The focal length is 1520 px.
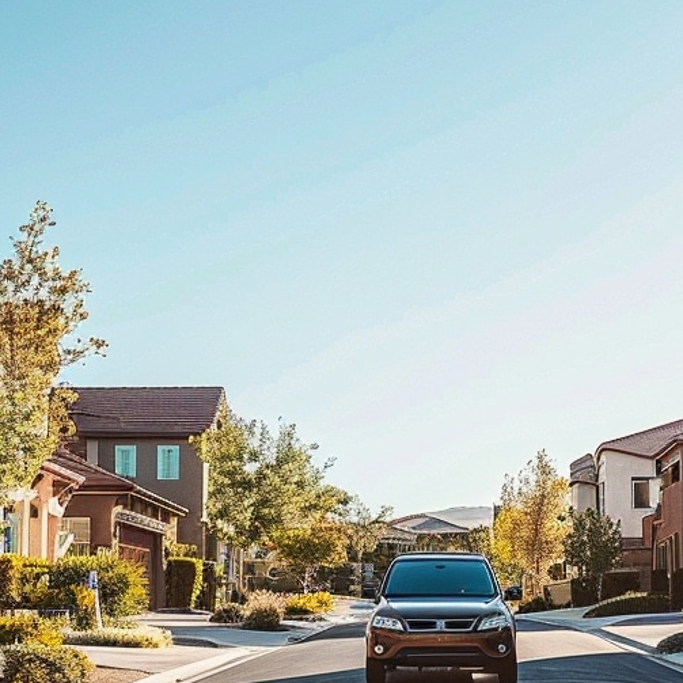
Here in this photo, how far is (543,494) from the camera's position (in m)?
77.9

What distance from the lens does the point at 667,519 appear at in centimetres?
6457

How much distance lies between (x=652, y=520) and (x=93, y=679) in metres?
52.6

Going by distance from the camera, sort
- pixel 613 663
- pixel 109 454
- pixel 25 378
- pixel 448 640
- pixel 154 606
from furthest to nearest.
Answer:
pixel 109 454
pixel 154 606
pixel 25 378
pixel 613 663
pixel 448 640

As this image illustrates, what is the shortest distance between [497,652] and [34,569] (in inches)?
696

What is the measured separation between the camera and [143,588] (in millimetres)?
37685

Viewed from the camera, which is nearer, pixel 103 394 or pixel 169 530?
pixel 169 530

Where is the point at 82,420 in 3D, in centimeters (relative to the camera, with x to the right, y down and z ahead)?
(-1123, 344, 6693)

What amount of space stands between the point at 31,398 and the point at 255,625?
75.9 ft

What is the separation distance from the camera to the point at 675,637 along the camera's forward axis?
101ft

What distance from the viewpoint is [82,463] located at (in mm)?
51429

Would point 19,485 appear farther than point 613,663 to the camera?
No

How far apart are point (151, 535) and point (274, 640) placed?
55.0 ft

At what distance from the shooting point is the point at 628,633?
38.2 meters

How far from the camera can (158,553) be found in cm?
5376

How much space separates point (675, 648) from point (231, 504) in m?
32.2

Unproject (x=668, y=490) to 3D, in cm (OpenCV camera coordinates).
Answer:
(1392, 636, 6408)

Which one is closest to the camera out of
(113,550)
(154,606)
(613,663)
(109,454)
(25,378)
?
(613,663)

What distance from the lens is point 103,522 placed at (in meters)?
47.3

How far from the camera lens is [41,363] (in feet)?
115

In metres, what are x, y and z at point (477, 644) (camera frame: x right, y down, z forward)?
(1.77, 3.95, 19.74)

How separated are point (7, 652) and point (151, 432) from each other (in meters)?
46.8

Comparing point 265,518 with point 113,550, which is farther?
point 265,518
